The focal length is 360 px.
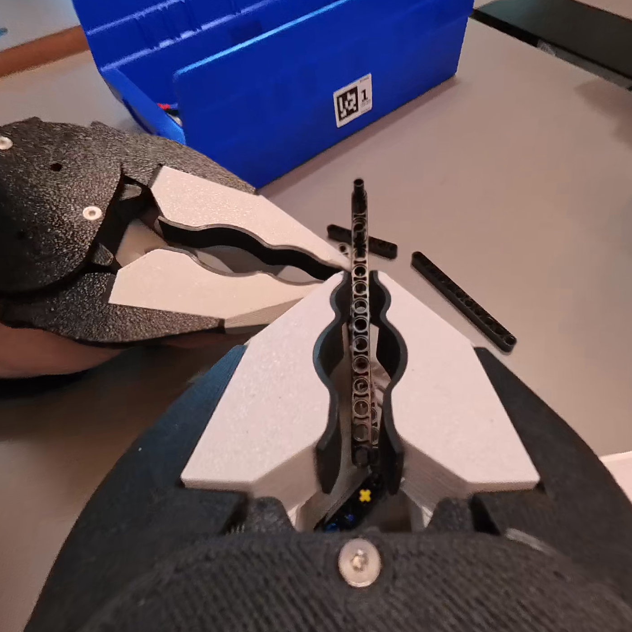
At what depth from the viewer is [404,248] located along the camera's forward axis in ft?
0.817

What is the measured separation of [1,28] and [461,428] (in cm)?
80.3

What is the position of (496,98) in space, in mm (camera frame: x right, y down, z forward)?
(172, -206, 320)

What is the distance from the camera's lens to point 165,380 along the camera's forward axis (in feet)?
0.763

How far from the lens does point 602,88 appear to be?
29.9cm

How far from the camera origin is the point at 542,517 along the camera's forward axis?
55 mm

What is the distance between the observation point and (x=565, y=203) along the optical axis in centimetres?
24.1

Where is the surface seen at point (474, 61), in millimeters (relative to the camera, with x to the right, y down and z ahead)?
(169, -267, 358)

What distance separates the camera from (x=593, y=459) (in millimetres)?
62

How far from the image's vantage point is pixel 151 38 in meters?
0.363

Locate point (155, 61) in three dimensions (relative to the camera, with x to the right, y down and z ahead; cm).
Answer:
(-15.2, -24.9, 37.4)

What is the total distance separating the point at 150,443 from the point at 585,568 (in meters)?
0.076

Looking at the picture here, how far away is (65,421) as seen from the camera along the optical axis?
23.2cm

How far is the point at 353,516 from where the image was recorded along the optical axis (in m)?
0.147

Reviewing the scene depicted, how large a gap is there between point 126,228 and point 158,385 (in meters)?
0.103

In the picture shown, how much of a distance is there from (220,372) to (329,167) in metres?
0.264
